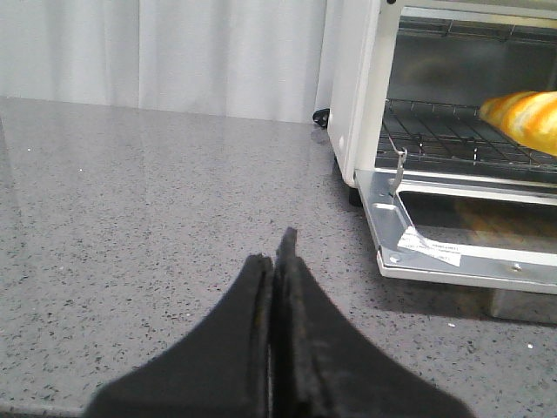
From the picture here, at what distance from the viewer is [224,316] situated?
0.084m

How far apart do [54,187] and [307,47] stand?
470 mm

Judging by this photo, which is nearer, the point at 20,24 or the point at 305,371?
the point at 305,371

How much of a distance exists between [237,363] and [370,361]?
0.069ft

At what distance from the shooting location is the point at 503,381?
223mm

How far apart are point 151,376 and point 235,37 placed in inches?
28.19

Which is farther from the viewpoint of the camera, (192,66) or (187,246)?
(192,66)

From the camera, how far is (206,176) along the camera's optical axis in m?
0.478

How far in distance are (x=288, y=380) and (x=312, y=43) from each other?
0.703 metres

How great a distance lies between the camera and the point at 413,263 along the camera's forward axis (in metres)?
0.260

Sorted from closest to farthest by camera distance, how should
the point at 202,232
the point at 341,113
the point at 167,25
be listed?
the point at 202,232 → the point at 341,113 → the point at 167,25

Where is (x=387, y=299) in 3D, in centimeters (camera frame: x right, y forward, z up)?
(7.2, 28.3, -7.2)

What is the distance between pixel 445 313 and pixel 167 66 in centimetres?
62.1

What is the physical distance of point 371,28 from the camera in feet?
1.148

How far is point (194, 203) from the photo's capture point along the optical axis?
407mm

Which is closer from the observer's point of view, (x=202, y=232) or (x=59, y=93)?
(x=202, y=232)

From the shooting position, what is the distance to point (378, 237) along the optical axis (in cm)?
28.3

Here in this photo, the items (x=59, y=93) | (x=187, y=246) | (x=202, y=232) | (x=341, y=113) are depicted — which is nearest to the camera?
(x=187, y=246)

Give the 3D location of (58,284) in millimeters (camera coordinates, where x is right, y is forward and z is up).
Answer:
(-139, 271, -60)

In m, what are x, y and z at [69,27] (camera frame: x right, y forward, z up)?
(-0.347, 0.712, 0.268)

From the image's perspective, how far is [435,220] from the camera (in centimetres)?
40.6

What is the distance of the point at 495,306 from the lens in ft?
0.882

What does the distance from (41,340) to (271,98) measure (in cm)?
59.2
